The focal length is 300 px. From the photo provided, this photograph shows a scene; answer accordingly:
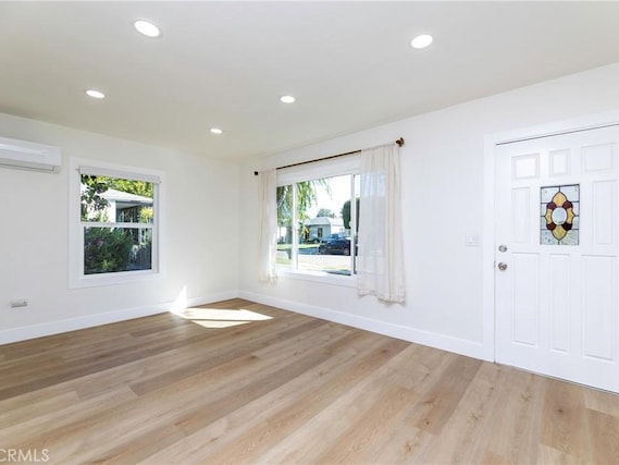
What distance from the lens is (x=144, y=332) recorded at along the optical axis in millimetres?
3697

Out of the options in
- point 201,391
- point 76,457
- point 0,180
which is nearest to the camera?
point 76,457

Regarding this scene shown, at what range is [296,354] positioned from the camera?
119 inches

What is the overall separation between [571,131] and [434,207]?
1262mm

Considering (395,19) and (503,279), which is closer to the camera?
(395,19)

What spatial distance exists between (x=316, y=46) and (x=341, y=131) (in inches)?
69.2

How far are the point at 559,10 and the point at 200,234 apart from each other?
16.1ft

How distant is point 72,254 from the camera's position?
3.81m

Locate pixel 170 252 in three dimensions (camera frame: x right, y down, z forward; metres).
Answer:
(-2.16, 0.31, 4.70)

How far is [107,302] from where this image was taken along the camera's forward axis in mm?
4100

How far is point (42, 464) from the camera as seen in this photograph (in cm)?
161

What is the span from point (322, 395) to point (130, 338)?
2.52 meters

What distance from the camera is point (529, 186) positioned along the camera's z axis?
259 centimetres

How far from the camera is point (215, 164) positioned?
5252 millimetres

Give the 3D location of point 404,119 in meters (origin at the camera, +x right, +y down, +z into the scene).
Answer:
(1.09, -1.30, 3.38)

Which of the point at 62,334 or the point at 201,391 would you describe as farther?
the point at 62,334

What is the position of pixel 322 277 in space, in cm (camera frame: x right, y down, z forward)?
(20, 65, 429)

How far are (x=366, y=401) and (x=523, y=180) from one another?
234cm

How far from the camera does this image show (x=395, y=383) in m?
2.41

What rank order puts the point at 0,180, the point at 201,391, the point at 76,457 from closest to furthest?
the point at 76,457, the point at 201,391, the point at 0,180

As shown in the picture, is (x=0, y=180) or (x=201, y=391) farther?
(x=0, y=180)

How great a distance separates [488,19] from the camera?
178 cm

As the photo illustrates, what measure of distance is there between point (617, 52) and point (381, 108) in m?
1.79
